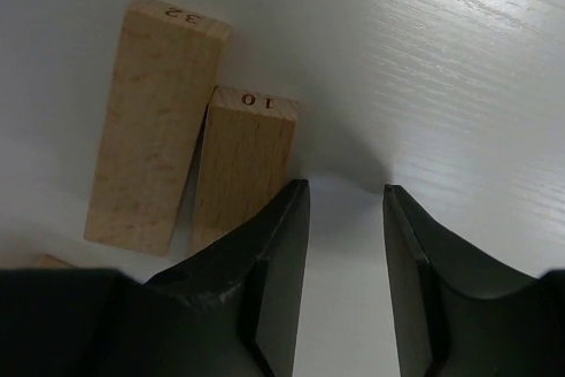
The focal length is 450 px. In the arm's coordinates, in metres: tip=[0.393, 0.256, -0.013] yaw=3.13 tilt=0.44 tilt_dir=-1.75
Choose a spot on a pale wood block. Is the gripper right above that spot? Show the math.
Pale wood block: at (170, 48)
Going straight down, the gripper lands at: (341, 186)
Offset right in the picture ≈ -0.044 m
Offset up in the picture ≈ 0.051 m
Picture right, in the arm's axes = (cos(yaw), sin(yaw)) = (cos(3.13), sin(3.13)) = (-1.000, 0.012)
Picture up, in the arm's axes = (-sin(yaw), cos(yaw)) = (-0.012, -1.000)
Move = offset right * picture right + offset up * picture up = -0.044 * (-1.000, 0.012) + 0.051 * (-0.012, -1.000) = (0.043, -0.052) m
Target = tip + move = (0.393, 0.256) + (0.043, -0.052) = (0.436, 0.204) m
Length of the move = sqrt(0.043^2 + (-0.052)^2) = 0.067 m
Lined up (within 0.02 m)? 0.067 >= 0.02, so no
